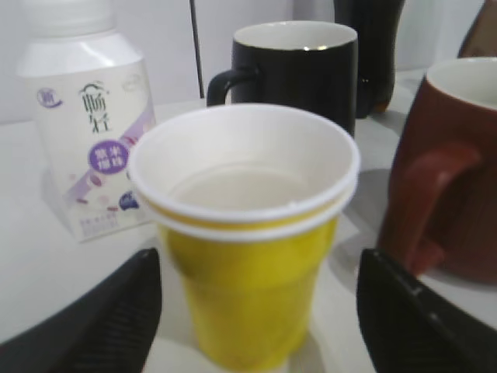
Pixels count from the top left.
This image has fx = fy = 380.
- jaw alignment to the yellow cup at (248, 257): 0.2 cm left and 1.6 cm up
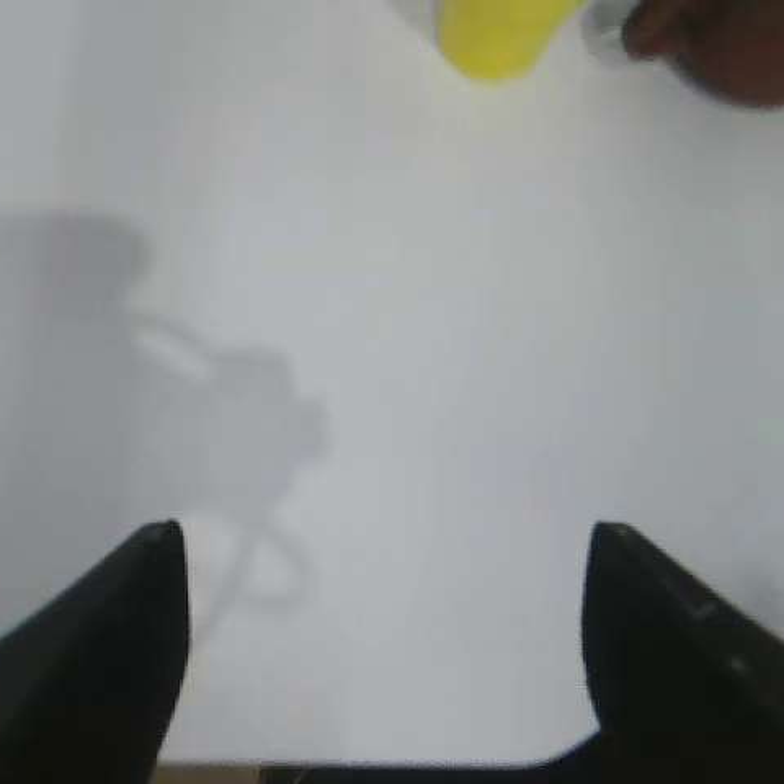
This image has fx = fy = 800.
- jaw alignment to the blurred yellow cup at (500, 36): 5.2 cm right and 7.9 cm up
